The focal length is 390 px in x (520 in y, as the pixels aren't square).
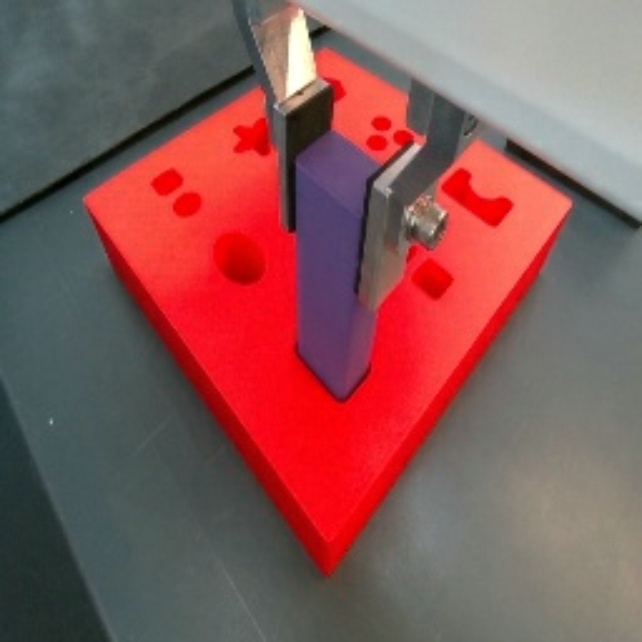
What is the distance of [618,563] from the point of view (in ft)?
0.644

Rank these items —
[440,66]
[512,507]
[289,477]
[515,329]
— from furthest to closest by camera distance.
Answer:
[515,329] > [512,507] > [289,477] > [440,66]

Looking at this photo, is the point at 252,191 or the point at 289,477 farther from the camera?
the point at 252,191

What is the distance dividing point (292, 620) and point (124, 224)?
19.5 centimetres

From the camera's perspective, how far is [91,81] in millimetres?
348

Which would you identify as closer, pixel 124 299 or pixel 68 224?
pixel 124 299

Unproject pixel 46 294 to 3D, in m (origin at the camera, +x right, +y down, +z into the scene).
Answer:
(-0.195, -0.016, 0.283)

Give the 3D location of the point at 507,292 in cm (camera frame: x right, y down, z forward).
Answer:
(10.7, -1.3, 21.6)

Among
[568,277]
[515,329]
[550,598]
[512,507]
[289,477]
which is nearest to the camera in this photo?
[289,477]

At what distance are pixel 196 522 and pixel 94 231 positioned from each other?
20.7 cm

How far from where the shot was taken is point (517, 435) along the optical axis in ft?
0.752

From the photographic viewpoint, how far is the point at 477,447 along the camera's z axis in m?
0.226

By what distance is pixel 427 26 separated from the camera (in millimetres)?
69

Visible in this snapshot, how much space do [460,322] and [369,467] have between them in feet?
0.261

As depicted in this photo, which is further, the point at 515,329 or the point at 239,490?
the point at 515,329

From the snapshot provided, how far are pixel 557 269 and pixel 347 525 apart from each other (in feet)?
0.758

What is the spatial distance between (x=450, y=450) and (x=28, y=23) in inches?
16.13

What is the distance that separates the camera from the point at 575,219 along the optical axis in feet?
1.042

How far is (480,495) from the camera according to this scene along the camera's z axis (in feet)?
0.699

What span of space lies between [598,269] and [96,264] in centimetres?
37.8

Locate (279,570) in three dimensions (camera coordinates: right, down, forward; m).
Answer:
(-0.017, 0.093, 0.196)

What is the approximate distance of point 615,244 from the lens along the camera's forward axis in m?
0.303

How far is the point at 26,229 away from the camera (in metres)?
0.317
